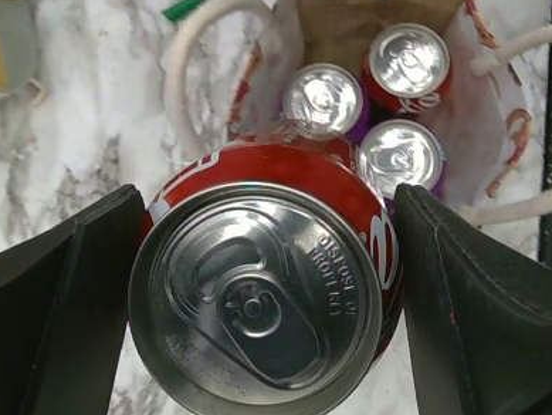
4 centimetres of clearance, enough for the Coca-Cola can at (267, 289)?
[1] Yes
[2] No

2

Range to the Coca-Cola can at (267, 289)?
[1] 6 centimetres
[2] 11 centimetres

2

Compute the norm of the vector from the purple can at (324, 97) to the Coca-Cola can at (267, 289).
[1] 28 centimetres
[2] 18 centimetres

1

